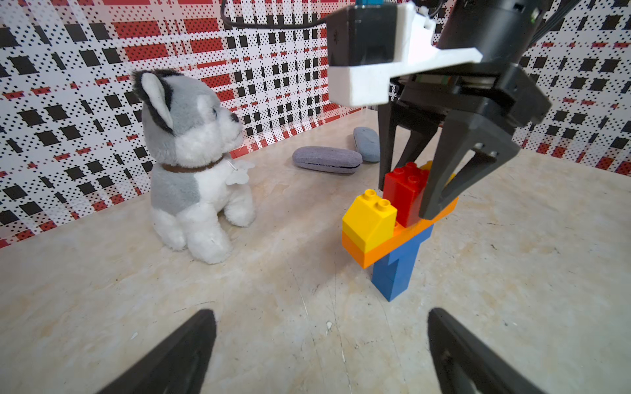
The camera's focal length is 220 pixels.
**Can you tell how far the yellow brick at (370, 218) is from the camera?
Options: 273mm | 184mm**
184mm

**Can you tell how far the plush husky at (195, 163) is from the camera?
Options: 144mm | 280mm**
280mm

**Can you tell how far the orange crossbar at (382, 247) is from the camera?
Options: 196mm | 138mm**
196mm

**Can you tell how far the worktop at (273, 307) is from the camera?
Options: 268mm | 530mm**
268mm

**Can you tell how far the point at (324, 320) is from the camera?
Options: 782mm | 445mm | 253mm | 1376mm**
253mm

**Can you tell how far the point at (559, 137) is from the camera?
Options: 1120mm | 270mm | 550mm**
550mm

